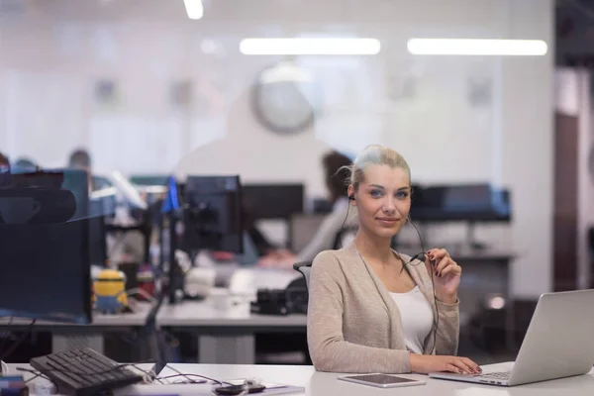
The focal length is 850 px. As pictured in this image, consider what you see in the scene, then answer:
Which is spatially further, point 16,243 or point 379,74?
point 379,74

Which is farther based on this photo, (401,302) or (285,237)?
(285,237)

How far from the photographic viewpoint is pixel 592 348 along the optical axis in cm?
220

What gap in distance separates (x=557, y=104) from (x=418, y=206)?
5.22 feet

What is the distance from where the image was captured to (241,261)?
5652mm

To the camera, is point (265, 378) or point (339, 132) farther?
point (339, 132)

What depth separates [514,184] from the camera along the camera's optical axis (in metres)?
7.28

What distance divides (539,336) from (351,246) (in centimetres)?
66

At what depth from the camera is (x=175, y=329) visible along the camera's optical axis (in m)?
3.60

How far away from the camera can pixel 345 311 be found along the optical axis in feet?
7.85

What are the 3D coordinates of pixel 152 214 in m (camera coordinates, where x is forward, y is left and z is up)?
(4.92, 0.83, -0.09)

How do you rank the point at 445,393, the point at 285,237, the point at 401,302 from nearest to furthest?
the point at 445,393
the point at 401,302
the point at 285,237

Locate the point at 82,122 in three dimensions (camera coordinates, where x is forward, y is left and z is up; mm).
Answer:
(7320, 1844, 652)

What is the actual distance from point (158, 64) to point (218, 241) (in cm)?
354

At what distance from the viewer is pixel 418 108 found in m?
7.30

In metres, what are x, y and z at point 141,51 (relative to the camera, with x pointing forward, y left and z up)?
(7.27, 1.33, 1.25)

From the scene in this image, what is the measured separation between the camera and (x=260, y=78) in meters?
7.32

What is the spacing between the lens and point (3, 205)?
90.3 inches

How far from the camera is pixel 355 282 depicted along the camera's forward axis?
2.40 m

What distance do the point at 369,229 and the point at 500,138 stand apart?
510 centimetres

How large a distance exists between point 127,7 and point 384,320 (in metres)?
5.50

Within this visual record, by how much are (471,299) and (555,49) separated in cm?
227

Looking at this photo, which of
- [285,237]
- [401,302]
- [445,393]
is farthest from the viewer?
[285,237]
